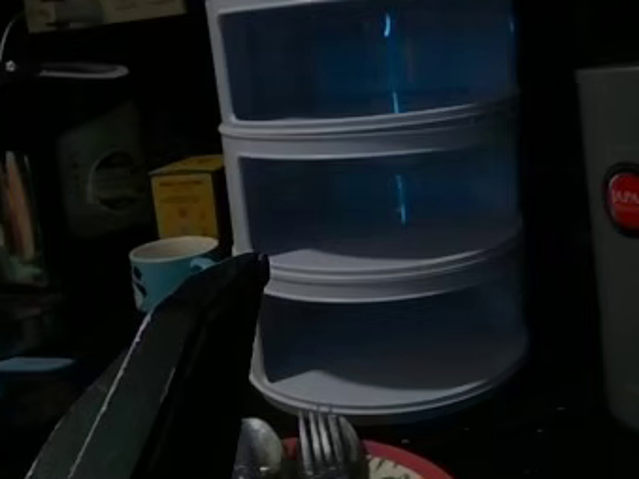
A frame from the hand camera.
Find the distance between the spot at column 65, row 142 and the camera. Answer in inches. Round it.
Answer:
approximately 35 inches
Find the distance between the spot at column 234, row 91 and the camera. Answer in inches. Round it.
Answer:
approximately 23 inches
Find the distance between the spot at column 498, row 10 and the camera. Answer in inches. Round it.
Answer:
approximately 23 inches
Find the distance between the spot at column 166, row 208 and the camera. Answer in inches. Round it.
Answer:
approximately 36 inches
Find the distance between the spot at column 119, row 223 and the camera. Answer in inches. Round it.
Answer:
approximately 36 inches
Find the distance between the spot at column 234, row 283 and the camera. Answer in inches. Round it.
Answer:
approximately 4 inches
